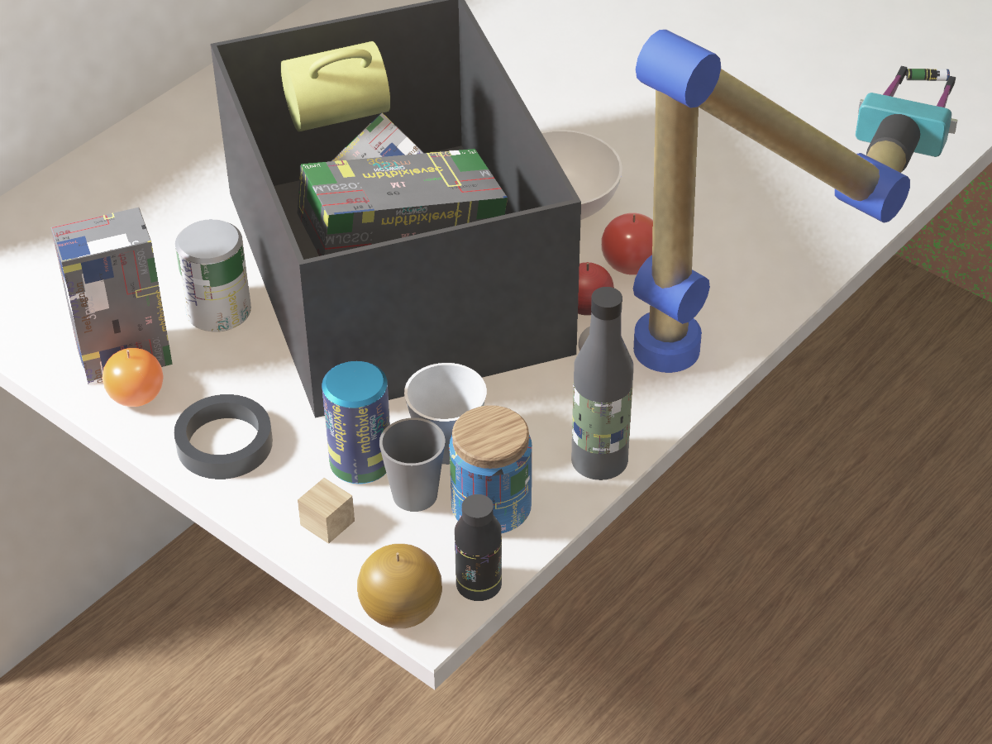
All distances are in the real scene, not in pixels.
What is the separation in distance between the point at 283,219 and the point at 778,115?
51.4 cm

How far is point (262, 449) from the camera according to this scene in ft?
6.74

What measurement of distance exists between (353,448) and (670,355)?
37.3 centimetres

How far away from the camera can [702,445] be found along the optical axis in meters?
3.15

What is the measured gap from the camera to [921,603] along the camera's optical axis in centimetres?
291.8

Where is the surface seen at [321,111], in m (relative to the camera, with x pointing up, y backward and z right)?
(0.290, -2.184, -0.194)

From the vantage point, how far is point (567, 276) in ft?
6.87

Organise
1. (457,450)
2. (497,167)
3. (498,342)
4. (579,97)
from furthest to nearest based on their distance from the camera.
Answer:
(579,97) → (497,167) → (498,342) → (457,450)

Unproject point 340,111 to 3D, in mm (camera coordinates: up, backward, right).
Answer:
(291, -2193, -174)

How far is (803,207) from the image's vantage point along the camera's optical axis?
92.87 inches

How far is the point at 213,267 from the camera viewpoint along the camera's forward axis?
2.14m

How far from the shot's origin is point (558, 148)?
2388 millimetres

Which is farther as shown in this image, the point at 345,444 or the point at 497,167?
the point at 497,167

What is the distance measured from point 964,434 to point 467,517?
4.984 ft

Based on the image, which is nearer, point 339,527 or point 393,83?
point 339,527

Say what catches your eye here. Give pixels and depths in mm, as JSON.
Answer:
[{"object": "cup", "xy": [412, 461], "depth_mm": 2031}, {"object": "can", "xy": [213, 275], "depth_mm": 2145}]

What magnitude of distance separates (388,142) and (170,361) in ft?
1.14

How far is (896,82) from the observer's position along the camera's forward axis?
233.1 cm
